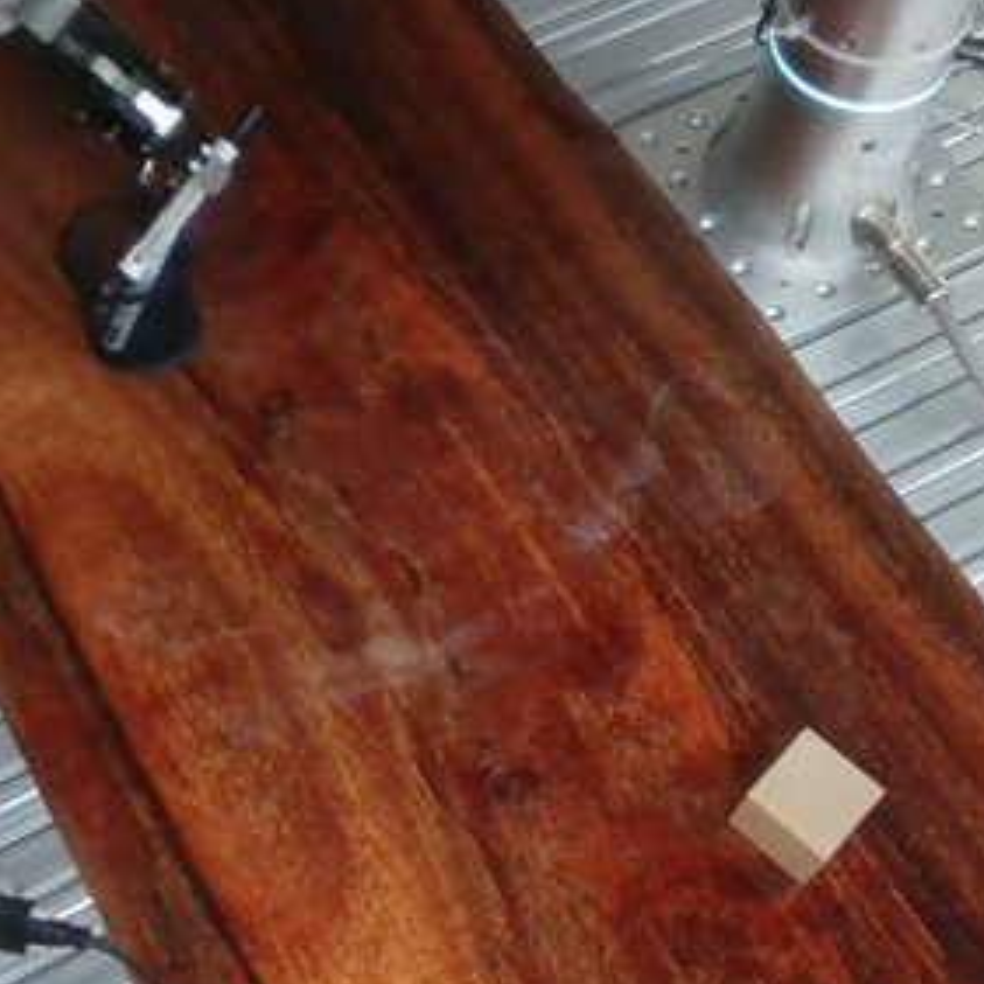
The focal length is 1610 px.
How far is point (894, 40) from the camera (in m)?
1.02
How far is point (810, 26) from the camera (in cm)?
104.5
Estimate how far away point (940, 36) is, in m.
1.02
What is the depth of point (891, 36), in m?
1.02
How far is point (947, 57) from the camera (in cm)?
105.9
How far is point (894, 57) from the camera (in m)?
1.03
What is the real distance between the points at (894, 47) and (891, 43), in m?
0.004
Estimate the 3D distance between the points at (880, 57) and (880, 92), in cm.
3.3
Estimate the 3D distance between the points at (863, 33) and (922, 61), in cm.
5.0
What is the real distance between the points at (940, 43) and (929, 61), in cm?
1.5
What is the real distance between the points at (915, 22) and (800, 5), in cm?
7.8
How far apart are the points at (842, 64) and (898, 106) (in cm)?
5.6
